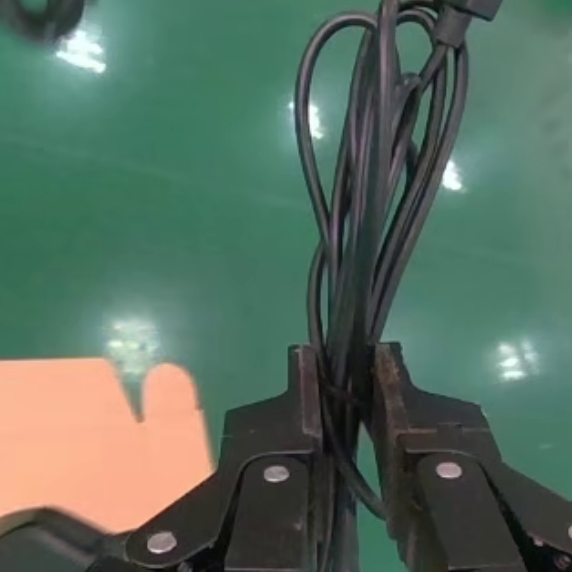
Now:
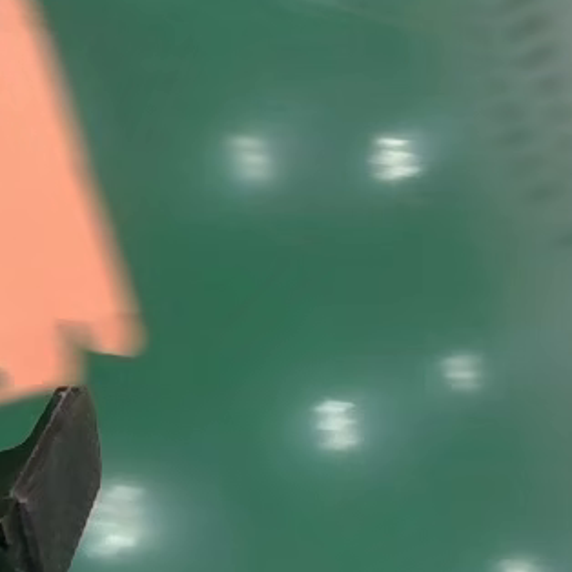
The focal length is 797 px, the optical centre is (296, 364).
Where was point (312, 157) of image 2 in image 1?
hidden
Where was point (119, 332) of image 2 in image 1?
out of view
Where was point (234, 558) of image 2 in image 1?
out of view
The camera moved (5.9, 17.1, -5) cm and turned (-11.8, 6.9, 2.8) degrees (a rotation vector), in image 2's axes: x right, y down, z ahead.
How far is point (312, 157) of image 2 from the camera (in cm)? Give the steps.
In image 1: hidden, so can't triangulate
Estimated depth ≈ 88.1 cm
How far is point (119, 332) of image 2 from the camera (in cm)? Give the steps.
In image 1: out of view, so can't triangulate
Estimated depth ≈ 62.6 cm
